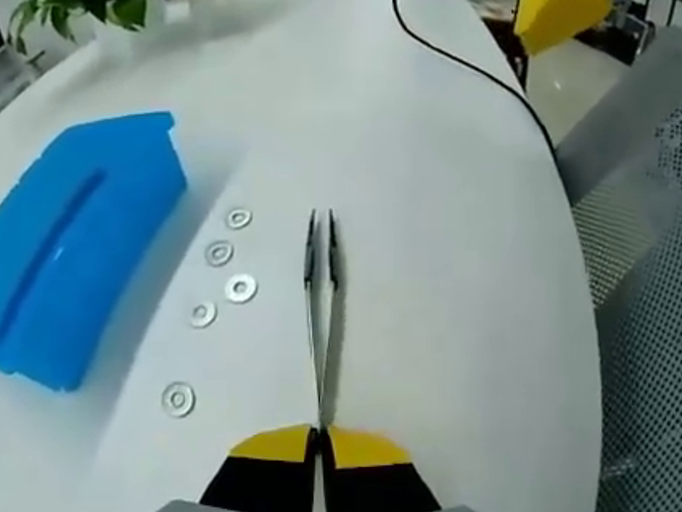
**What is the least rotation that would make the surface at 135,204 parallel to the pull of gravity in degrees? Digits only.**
4

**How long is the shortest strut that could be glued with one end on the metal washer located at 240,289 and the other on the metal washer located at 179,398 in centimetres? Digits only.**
4.6

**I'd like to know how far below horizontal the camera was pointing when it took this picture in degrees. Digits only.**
54

